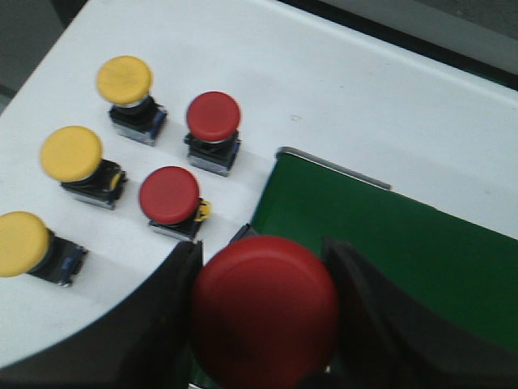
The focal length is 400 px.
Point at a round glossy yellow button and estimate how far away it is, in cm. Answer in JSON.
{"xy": [24, 234], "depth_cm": 23.2}
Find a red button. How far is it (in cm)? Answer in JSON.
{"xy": [170, 190], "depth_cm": 24.9}
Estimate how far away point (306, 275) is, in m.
0.099
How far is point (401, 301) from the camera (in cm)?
8.7
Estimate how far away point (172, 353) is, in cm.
8.7
